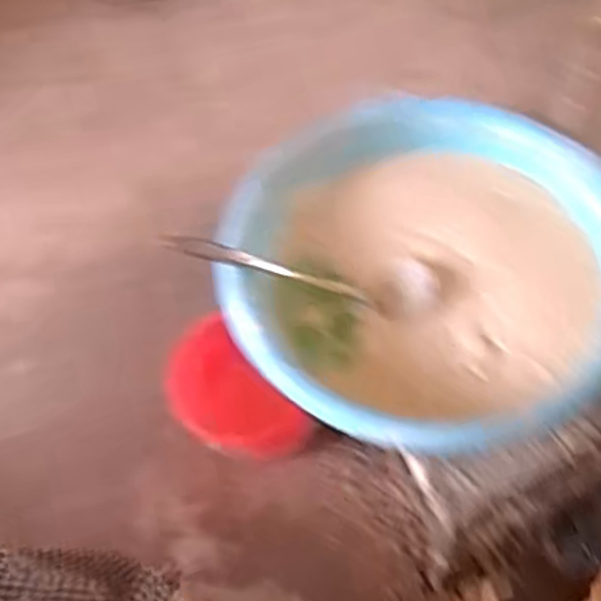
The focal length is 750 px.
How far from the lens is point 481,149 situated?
1046mm

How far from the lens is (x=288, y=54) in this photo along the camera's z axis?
7.031 feet

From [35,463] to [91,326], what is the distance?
341 mm

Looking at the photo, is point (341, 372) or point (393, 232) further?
point (393, 232)

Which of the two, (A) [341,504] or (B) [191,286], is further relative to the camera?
(B) [191,286]

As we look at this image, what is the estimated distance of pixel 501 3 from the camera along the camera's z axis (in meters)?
2.007

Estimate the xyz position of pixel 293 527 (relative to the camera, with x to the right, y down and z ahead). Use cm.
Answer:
(-0.5, 42.1, 144.0)

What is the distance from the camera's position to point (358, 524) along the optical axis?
1.420m

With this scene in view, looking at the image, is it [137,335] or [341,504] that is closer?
[341,504]

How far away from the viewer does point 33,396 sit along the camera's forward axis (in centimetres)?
169.4

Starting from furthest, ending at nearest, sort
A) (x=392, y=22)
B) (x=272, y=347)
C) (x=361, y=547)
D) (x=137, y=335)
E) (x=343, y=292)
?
(x=392, y=22), (x=137, y=335), (x=361, y=547), (x=343, y=292), (x=272, y=347)

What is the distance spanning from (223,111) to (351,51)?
396 millimetres

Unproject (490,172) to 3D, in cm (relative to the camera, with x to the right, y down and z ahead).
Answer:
(27.2, -18.3, 103.6)

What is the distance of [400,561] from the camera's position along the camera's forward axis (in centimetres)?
136.8

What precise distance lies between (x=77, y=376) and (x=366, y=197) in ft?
2.969

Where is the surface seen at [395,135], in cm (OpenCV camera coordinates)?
(13.8, -23.7, 106.4)

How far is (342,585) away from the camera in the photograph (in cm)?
137.1

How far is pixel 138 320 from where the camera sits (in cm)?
171.3

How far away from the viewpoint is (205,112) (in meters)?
2.152

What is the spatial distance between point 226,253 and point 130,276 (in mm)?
885

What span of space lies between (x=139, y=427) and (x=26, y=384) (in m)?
0.286

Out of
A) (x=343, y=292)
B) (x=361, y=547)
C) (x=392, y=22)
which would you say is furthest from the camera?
(x=392, y=22)

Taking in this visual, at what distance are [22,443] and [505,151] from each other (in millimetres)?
1075
